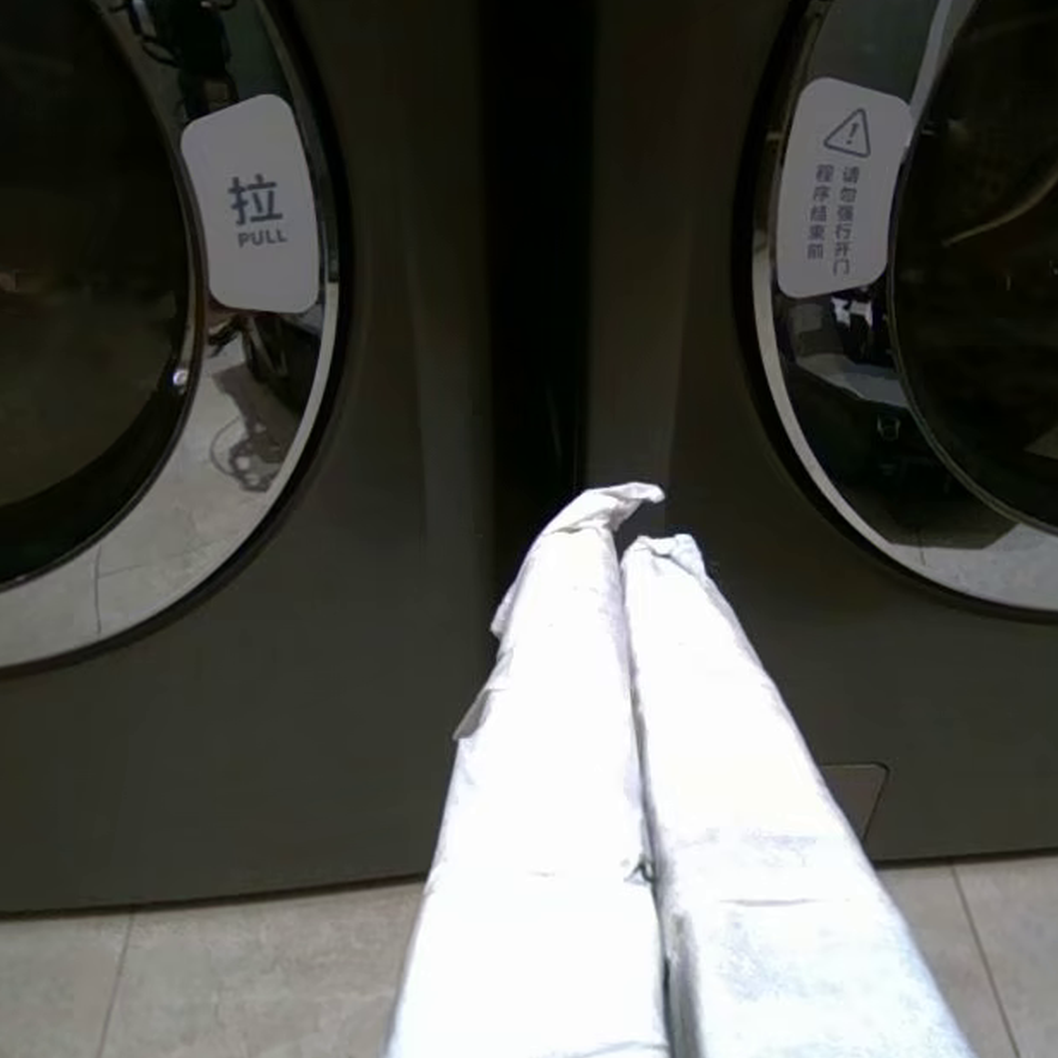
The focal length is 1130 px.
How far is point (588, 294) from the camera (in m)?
0.590
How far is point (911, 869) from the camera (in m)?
0.933
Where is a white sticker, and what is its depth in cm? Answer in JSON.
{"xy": [249, 188], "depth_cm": 52.0}
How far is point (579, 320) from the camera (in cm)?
61.1
